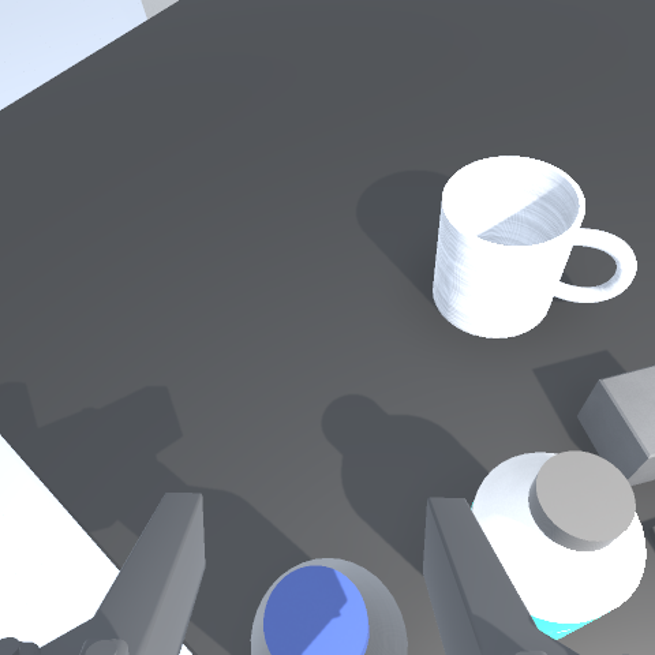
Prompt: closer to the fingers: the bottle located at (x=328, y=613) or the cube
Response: The answer is the bottle.

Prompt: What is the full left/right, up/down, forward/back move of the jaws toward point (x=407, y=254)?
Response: Shift 68 millimeters right, 33 millimeters up and 304 millimeters forward.

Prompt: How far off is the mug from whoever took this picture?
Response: 321 millimeters or so.

